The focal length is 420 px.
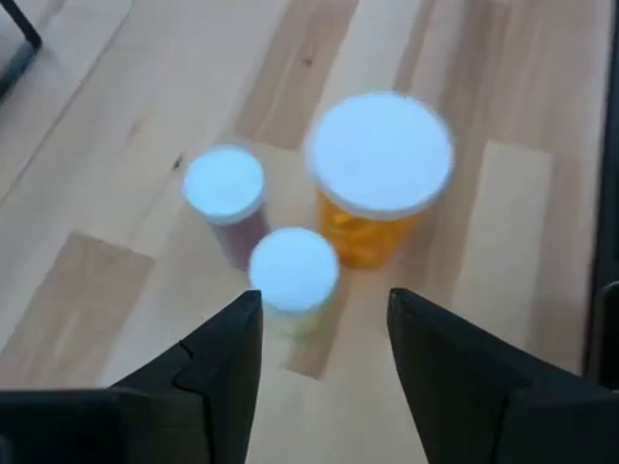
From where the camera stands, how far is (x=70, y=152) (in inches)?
8.32

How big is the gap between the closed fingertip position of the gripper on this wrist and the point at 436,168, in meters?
0.057

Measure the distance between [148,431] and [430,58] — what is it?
242 millimetres

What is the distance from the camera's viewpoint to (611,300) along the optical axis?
162 millimetres

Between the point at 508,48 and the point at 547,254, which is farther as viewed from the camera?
the point at 508,48

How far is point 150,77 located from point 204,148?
60 millimetres

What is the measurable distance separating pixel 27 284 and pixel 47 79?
124 millimetres

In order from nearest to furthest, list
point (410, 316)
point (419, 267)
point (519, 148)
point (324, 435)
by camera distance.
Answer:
point (410, 316), point (324, 435), point (419, 267), point (519, 148)

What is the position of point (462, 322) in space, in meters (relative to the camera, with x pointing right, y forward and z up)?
(0.030, 0.085, -0.018)

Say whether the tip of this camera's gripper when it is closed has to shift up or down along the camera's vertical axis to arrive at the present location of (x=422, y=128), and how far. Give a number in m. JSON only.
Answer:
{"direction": "up", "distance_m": 0.054}

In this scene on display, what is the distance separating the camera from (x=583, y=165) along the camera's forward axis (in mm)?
209

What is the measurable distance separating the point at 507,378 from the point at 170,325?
0.146m

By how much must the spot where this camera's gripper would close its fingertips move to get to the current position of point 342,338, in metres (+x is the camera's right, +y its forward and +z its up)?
(0.010, 0.065, -0.024)

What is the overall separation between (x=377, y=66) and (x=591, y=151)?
116 millimetres

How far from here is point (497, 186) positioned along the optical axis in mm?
204

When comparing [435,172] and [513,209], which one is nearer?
[435,172]

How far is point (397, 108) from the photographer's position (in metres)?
0.141

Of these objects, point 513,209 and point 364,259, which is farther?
point 513,209

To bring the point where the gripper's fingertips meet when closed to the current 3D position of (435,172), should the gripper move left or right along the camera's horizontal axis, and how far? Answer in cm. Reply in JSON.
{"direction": "right", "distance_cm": 3.4}

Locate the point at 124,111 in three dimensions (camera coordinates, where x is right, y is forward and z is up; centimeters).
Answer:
(-10.1, 22.2, 6.6)

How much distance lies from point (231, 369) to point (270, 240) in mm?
59

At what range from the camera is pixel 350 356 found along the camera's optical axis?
0.565 ft

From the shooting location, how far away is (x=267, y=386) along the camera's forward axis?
0.167 meters

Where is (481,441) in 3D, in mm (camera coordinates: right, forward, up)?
(26, 65, -32)

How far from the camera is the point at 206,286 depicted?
0.183 m

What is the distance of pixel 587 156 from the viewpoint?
0.211m

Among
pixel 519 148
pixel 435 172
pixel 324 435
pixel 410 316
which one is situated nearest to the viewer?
pixel 410 316
